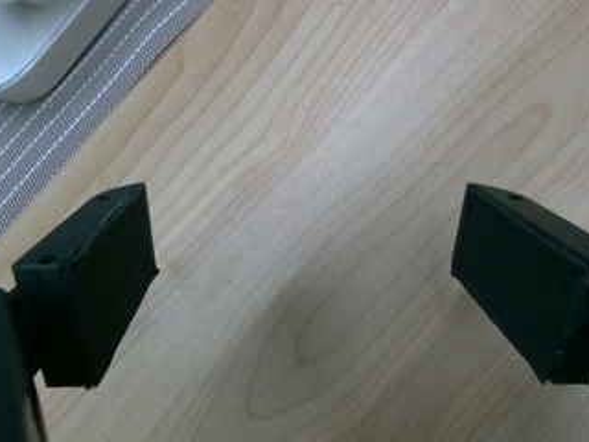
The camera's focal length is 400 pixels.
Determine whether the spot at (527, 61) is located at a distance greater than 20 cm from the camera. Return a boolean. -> False
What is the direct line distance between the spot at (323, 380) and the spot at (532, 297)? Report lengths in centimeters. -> 6.9 cm
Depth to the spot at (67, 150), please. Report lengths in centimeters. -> 17.6 cm
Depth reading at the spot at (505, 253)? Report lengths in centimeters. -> 8.6 cm
